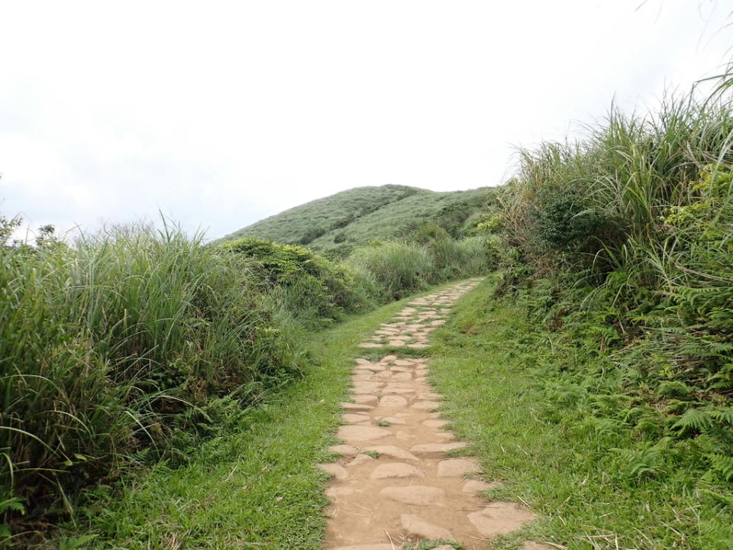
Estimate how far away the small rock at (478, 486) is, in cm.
266.8
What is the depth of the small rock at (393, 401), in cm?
441.0
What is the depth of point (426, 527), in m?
2.27
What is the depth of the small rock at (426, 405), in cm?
423.0
